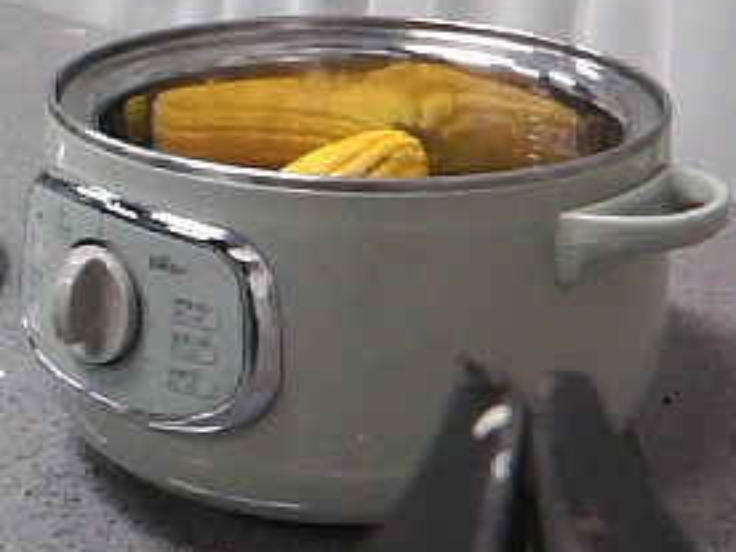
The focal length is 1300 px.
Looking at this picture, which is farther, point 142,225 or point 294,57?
point 294,57

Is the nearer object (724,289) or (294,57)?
(294,57)

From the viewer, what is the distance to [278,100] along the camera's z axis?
0.596 meters

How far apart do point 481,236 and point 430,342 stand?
3.8cm

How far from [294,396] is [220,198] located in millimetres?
67

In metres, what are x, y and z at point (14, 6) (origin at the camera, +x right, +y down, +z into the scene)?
(-0.325, -0.250, 1.237)

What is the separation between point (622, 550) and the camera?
0.278ft

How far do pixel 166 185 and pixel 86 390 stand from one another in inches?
3.11

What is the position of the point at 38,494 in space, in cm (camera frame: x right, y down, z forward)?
(-11.4, 7.5, 49.5)

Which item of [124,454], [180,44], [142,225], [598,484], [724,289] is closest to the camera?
[598,484]

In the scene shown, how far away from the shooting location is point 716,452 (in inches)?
20.50

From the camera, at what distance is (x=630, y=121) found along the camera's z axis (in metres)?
0.513

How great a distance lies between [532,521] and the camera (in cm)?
9.9

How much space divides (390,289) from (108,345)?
3.77 inches

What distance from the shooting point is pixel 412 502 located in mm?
93

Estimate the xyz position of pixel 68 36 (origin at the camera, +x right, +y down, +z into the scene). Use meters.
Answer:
(-0.252, -0.204, 1.128)

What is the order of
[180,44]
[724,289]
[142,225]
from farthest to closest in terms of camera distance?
[724,289] > [180,44] > [142,225]

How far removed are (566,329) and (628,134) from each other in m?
0.103

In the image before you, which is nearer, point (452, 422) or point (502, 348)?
point (452, 422)

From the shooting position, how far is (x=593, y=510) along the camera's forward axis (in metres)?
0.090

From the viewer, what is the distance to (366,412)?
431 mm

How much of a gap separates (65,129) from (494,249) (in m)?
0.159

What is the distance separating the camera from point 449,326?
1.391 ft
